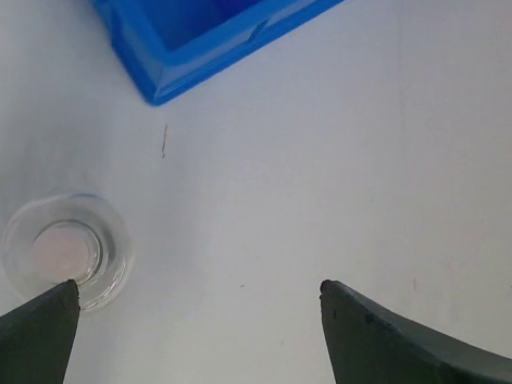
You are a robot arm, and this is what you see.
Prompt: gripper has to go right for the blue divided tray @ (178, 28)?
Response: no

Prompt: What's the approach-axis offset to the blue divided tray from the fingertips?
Response: Approx. 0.24 m.

